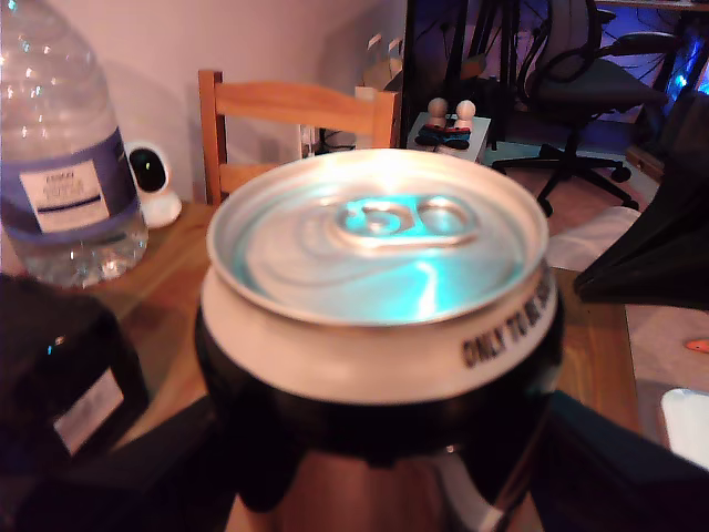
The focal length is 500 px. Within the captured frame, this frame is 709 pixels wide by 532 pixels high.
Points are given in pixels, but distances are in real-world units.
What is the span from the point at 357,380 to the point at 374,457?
1.2 centimetres

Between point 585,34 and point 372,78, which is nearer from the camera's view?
point 372,78

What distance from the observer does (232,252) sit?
77 millimetres

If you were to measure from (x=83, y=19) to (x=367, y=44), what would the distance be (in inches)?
46.39

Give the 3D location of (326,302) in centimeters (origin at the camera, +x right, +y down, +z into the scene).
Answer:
(-0.5, 0.4, 6.8)

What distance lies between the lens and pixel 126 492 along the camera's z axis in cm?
7.5

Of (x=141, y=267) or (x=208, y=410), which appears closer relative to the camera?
(x=208, y=410)

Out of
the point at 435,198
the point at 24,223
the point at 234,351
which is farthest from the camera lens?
the point at 24,223

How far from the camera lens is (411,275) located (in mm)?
74

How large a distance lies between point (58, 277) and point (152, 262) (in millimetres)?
109

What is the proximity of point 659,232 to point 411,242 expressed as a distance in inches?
8.40

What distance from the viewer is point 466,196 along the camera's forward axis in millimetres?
92

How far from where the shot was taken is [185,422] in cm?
10.0

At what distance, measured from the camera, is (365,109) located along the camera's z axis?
742 millimetres

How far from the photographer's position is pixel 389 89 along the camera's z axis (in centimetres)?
153.6

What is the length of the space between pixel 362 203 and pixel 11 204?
0.591 metres

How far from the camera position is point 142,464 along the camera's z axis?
0.277ft

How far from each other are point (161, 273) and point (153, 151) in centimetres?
17.7

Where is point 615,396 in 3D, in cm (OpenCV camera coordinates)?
(24.7, 12.1, 49.1)

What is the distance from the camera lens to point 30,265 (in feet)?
1.966

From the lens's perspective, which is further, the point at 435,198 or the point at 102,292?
the point at 102,292

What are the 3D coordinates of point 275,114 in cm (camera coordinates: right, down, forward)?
(-13.8, -25.1, 80.1)

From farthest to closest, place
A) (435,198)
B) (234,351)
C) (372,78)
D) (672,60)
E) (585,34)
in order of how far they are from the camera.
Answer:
(672,60)
(585,34)
(372,78)
(435,198)
(234,351)
